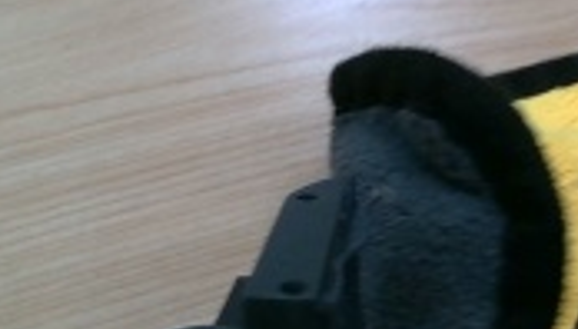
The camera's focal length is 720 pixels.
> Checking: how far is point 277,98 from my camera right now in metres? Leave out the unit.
0.182
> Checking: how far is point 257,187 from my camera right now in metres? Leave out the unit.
0.165
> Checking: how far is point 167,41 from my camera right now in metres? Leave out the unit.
0.200
